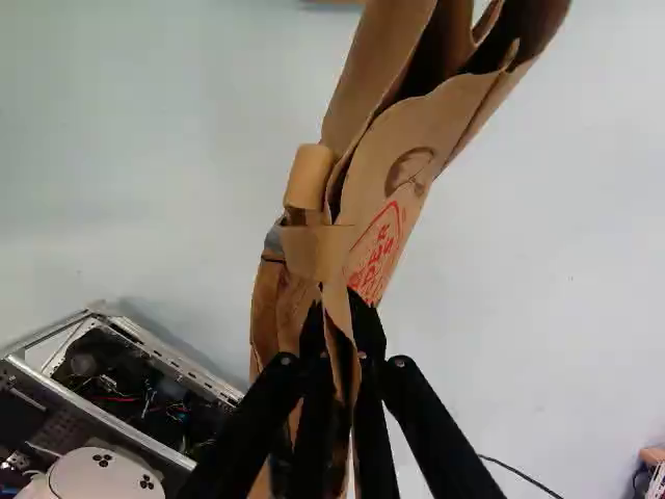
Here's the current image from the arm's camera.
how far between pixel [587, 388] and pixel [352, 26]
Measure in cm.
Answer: Straight-line distance, pixel [587, 388] to pixel [352, 26]: 164.0 centimeters.
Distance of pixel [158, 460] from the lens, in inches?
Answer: Pixel [158, 460] appears at a camera distance of 16.5 inches.
